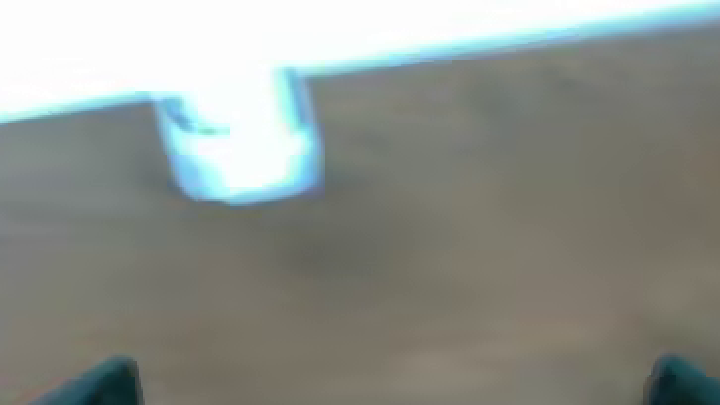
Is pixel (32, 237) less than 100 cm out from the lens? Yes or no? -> Yes
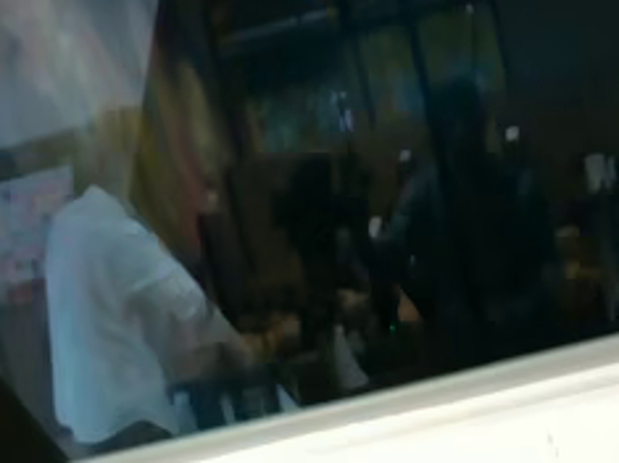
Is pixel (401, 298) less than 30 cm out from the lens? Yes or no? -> No
